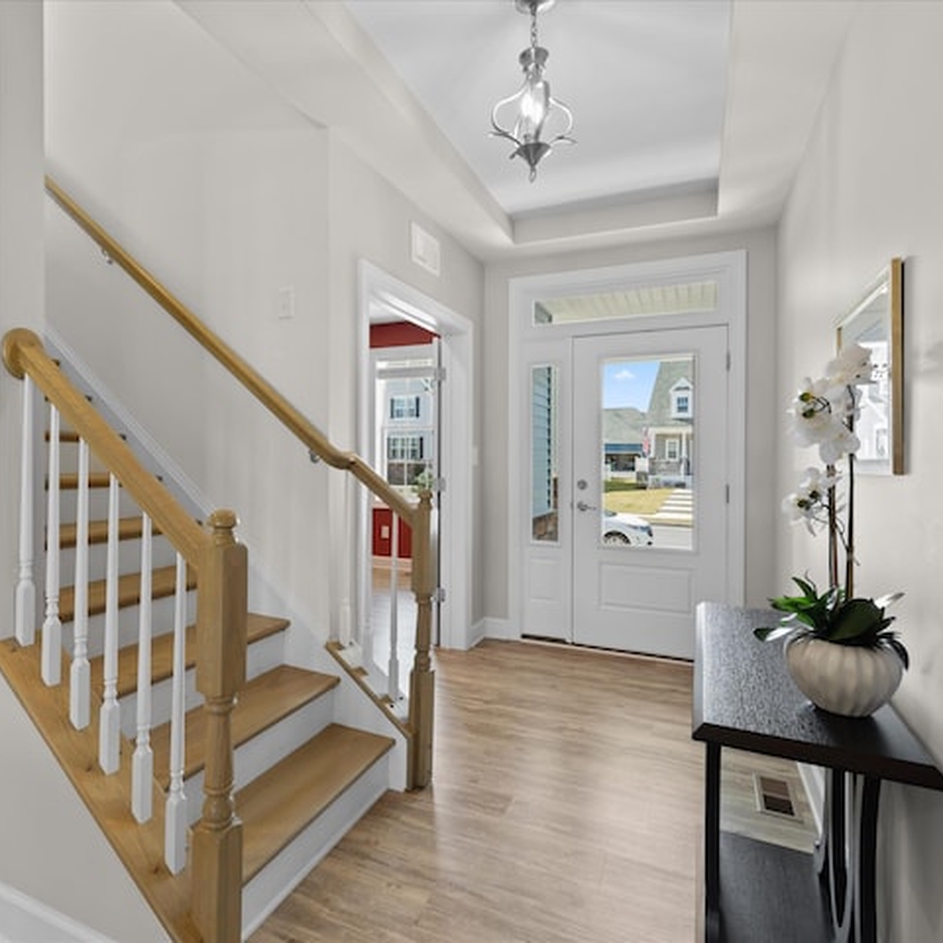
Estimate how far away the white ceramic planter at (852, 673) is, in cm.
117.3
